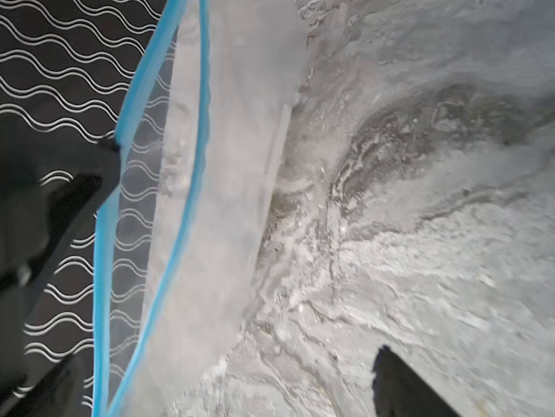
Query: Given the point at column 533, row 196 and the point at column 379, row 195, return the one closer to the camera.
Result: the point at column 533, row 196
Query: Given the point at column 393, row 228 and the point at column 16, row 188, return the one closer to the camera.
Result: the point at column 16, row 188
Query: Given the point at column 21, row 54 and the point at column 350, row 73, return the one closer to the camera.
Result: the point at column 350, row 73
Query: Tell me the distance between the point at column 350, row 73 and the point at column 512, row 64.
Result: 10.1 centimetres
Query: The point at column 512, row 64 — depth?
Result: 18.1 centimetres
